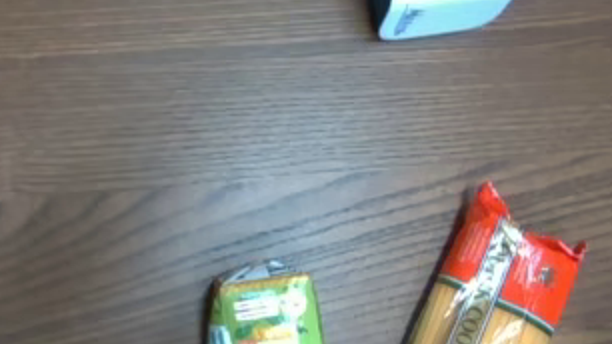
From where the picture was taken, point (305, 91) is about 43.8 cm away.
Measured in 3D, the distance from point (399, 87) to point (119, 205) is 20.3 cm.
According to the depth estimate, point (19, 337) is 38.3 cm from the camera.
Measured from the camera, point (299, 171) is 42.9 cm away.
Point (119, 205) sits 40.5 cm from the camera.
